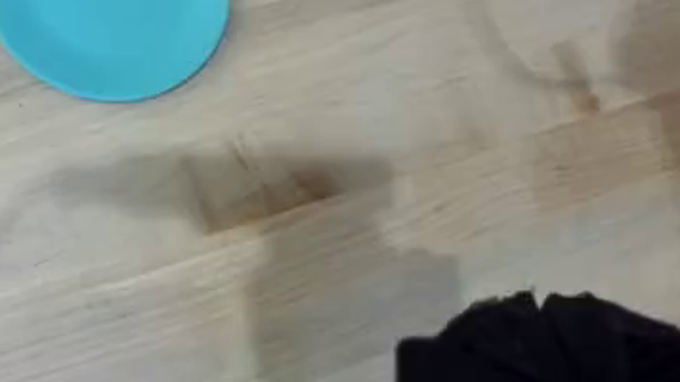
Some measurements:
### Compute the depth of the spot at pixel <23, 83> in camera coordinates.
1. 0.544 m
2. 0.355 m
2.

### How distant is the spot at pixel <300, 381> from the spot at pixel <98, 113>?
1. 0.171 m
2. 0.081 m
1.

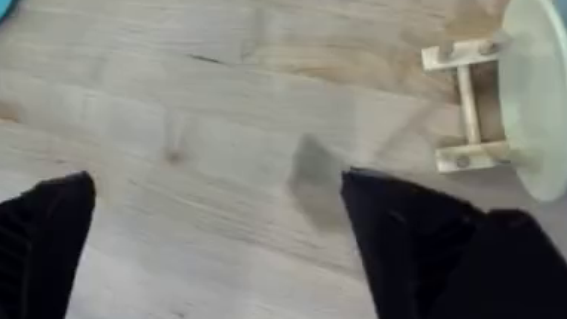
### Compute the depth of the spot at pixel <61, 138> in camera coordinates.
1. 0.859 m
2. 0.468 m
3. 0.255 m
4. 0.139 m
2.

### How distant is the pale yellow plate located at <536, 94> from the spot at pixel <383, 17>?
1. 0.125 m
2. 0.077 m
1.

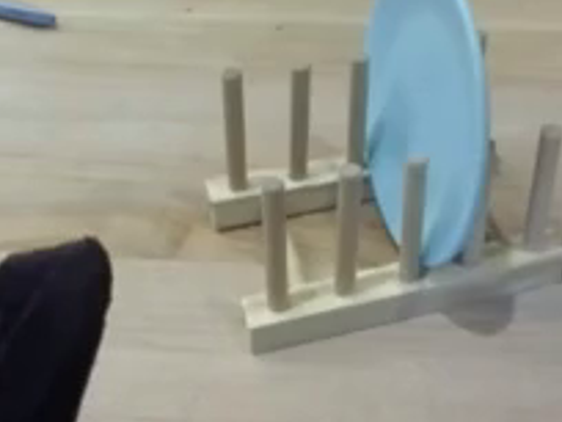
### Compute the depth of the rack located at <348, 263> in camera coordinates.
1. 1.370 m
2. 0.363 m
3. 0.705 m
2.

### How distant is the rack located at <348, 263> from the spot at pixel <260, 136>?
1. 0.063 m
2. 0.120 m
2.

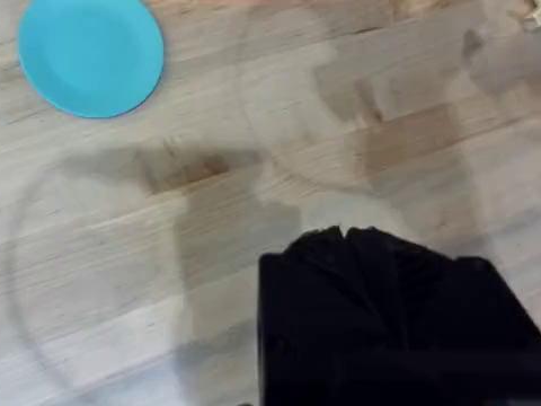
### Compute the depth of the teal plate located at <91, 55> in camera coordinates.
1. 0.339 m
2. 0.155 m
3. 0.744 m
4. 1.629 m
1.

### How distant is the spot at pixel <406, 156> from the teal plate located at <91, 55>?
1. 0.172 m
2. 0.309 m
2.

